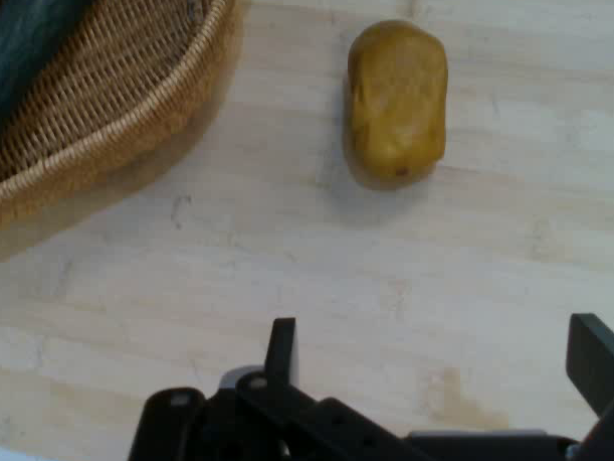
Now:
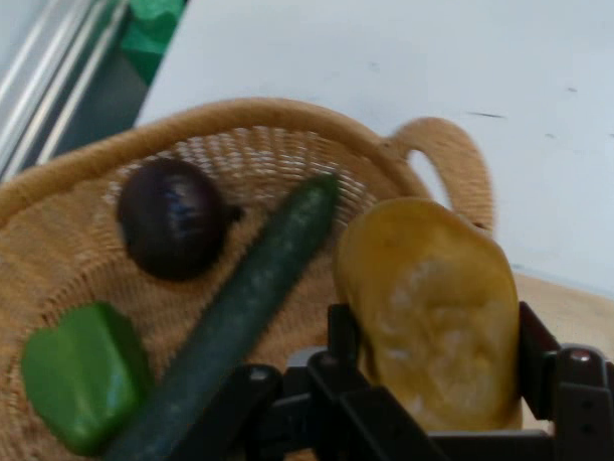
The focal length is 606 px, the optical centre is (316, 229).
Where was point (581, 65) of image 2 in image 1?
out of view
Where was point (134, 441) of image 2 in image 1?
out of view
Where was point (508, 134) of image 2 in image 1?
out of view
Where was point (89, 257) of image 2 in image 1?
out of view
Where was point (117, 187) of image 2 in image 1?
out of view
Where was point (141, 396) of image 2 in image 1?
out of view
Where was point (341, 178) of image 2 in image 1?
out of view
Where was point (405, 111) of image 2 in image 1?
out of view
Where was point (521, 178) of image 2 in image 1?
out of view
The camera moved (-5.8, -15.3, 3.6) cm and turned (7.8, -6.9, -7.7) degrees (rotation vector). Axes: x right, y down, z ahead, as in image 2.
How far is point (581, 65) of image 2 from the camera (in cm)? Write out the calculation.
Match in image 1: out of view, so can't triangulate
Depth ≈ 45.7 cm
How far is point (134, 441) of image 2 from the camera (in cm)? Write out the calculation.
Match in image 1: out of view, so can't triangulate
Depth ≈ 33.2 cm
